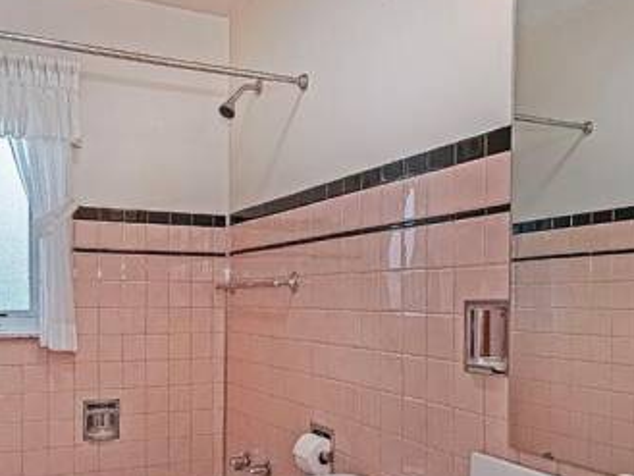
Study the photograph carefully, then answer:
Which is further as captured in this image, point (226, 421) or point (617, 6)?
point (226, 421)

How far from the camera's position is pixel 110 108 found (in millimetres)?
2845

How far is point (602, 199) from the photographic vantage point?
1.43 meters

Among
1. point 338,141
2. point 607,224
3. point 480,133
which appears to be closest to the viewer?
point 607,224

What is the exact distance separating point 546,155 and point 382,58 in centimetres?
69

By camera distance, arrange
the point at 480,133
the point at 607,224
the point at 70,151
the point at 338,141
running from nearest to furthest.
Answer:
the point at 607,224, the point at 480,133, the point at 338,141, the point at 70,151

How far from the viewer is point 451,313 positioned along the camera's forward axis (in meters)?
1.71

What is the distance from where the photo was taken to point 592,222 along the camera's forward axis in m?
1.44

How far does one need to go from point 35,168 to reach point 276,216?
953 mm

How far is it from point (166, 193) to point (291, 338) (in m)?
0.93

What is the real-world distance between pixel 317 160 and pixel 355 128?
0.82 feet

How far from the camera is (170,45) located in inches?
118

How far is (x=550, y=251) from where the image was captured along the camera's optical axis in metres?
1.50

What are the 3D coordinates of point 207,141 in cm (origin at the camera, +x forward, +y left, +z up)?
(303, 49, 41)

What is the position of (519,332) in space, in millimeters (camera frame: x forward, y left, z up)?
(1525, -435, -213)

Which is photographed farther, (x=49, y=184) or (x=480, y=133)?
(x=49, y=184)

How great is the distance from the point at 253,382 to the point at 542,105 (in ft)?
5.27

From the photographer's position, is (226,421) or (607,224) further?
(226,421)

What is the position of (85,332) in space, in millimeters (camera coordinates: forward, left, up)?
(2685, 951, -387)

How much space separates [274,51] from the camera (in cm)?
272

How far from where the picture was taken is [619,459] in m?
1.31

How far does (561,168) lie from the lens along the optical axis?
151 centimetres

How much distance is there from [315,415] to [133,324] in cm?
98
